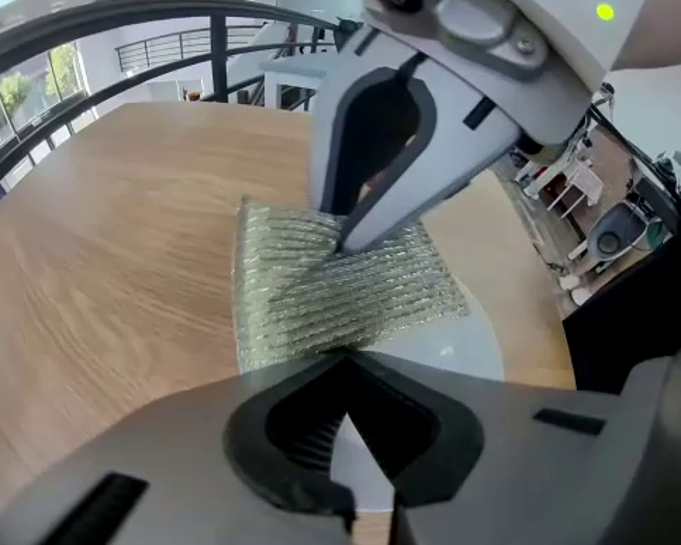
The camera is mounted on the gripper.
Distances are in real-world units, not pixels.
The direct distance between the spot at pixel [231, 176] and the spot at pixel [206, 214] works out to 5.4 centimetres.
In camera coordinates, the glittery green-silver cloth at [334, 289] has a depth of 9.8 centimetres.
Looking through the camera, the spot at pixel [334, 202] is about 10.8 centimetres away.
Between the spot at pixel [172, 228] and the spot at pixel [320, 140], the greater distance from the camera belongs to the spot at pixel [172, 228].
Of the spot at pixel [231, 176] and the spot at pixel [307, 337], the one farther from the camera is the spot at pixel [231, 176].
